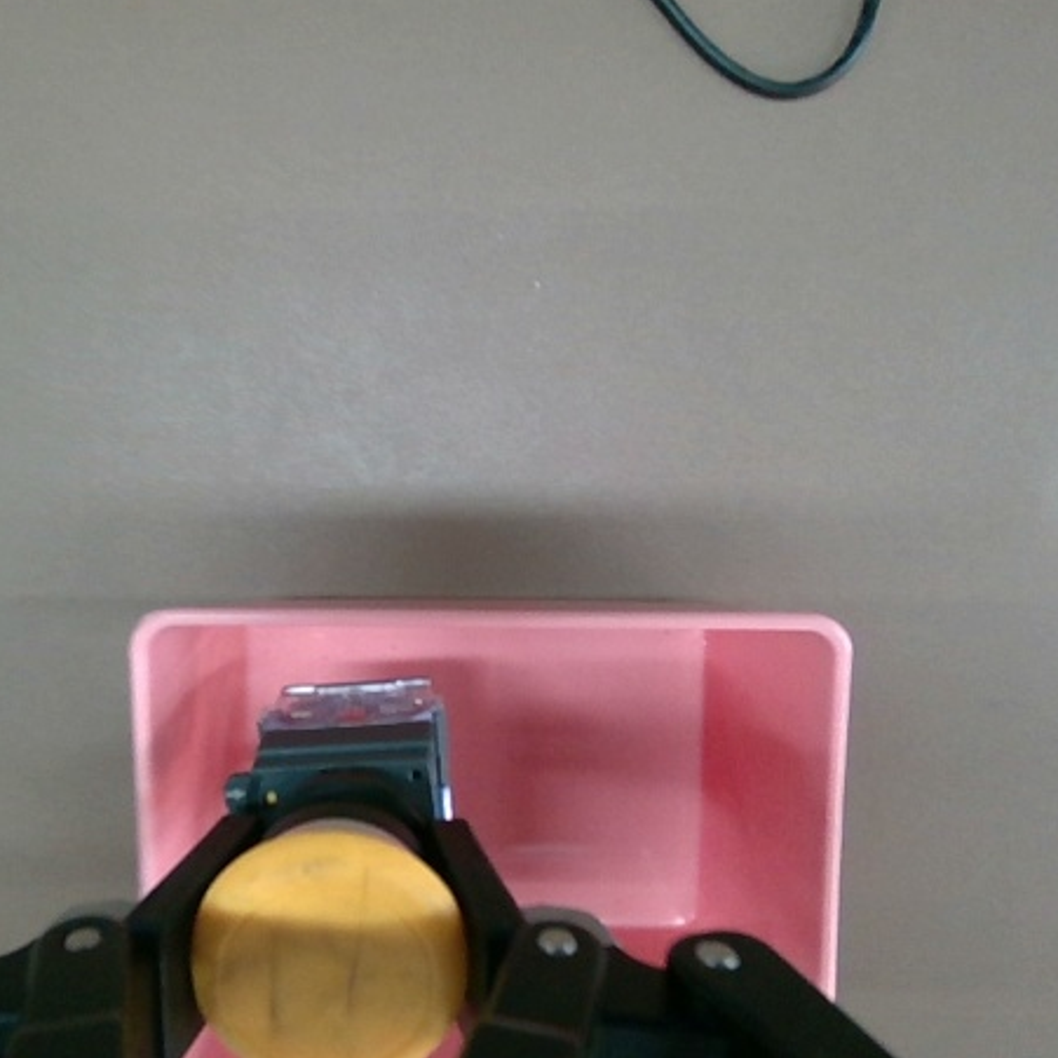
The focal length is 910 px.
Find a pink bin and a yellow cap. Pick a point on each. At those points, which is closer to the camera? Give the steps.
Pink bin: pixel (650, 756), depth ≈ 25.1 cm
Yellow cap: pixel (327, 962), depth ≈ 12.1 cm
Comparison: 12.1 < 25.1
Answer: yellow cap
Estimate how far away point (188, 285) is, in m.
0.247
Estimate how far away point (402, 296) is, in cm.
24.7
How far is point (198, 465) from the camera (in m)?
0.251
